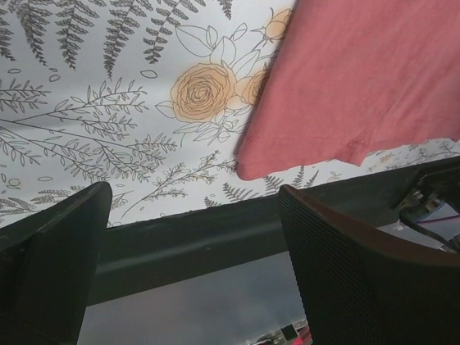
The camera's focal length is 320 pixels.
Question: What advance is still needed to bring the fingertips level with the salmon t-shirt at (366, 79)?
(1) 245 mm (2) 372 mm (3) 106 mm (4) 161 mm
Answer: 3

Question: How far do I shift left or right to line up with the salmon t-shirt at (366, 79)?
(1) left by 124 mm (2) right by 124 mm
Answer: 2

